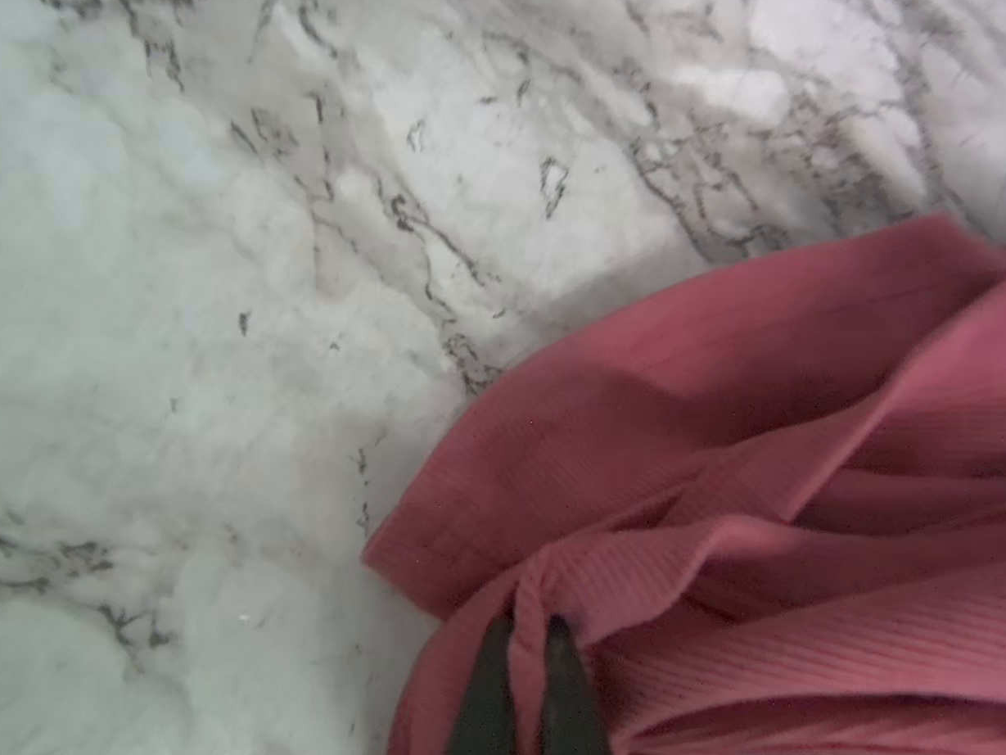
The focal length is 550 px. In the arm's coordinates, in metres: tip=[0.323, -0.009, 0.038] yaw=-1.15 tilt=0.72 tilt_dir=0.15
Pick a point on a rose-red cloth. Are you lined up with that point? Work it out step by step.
Rose-red cloth: at (884, 496)
Going straight down, the gripper lands at: (517, 654)
Gap right in the image ≈ 0.079 m
Gap up in the image ≈ 0.023 m
Image right, in the arm's axes = (cos(yaw), sin(yaw)) = (cos(-1.15), sin(-1.15)) = (0.408, -0.913)
Image up, in the arm's axes = (-sin(yaw), cos(yaw)) = (0.913, 0.408)
Move = gap right × image right + gap up × image up = 0.079 × (0.408, -0.913) + 0.023 × (0.913, 0.408) = (0.053, -0.063) m
Goal = tip + move = (0.323, -0.009) + (0.053, -0.063) = (0.376, -0.072) m
Length of the move = √(0.053² + (-0.063)²) = 0.082 m
Lined up (within 0.02 m)? 0.082 ≥ 0.02, so no
